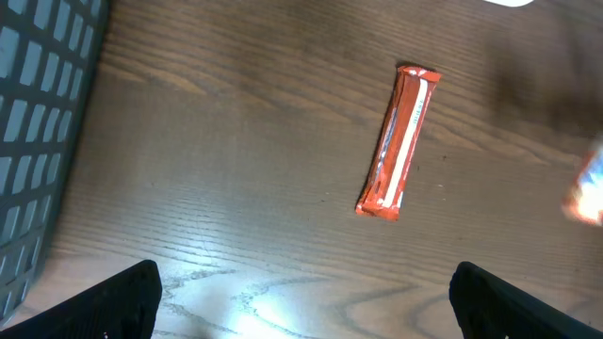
The arm's lateral step to align the jaws with the orange-and-white packet at (380, 202) is 8.8 cm to the right.
Along the tool axis, the orange-and-white packet at (380, 202) sits beyond the tool tip by 22.6 cm.
